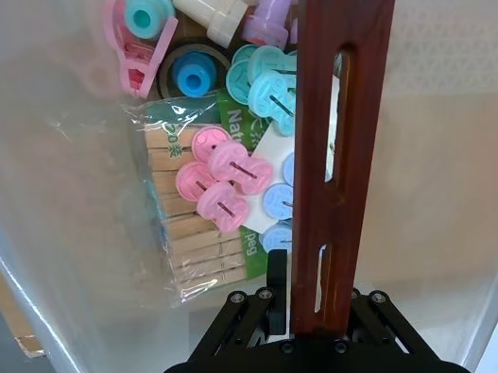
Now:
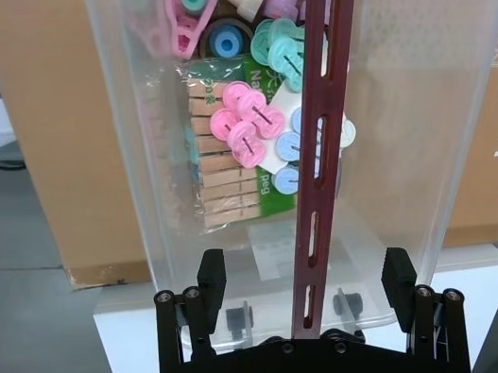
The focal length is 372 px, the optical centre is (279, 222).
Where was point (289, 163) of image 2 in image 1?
[280, 221]
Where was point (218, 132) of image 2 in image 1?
[188, 192]
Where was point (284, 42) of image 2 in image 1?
[270, 79]
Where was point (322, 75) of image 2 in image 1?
[326, 182]
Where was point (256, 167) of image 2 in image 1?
[239, 227]
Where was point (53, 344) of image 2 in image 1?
[37, 367]
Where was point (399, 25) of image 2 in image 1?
[417, 44]
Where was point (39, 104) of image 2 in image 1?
out of view
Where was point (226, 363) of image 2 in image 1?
on the gripper
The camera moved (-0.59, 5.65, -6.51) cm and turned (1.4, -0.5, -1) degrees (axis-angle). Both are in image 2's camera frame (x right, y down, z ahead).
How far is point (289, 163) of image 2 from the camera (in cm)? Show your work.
Same point in image 1: (280, 221)
Lens distortion: small
With the camera's turn undone = (280, 221) rotated by (-1.4, 0.5, 1) degrees = (283, 230)
Disparity in y = 230 - 163 = 67 px
Pixels from centre = 230 - 222 = 8 px
Depth = (focal length * move down - pixels from centre * move ahead) / disparity = (372 * 5.65 - 8 * (-6.51)) / 67 = (2101.8 - (-52.08)) / 67 = 2153.88 / 67 = 32.1 cm
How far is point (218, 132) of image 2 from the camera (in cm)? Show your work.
Same point in image 1: (188, 192)
Lens distortion: small
With the camera's turn undone = (188, 192) rotated by (-1.4, 0.5, 1) degrees = (192, 200)
Disparity in y = 200 - 132 = 68 px
Pixels from centre = 200 - 222 = -22 px
Depth = (focal length * move down - pixels from centre * move ahead) / disparity = (372 * 5.65 - (-22) * (-6.51)) / 68 = (2101.8 - 143.22) / 68 = 1958.58 / 68 = 28.8 cm
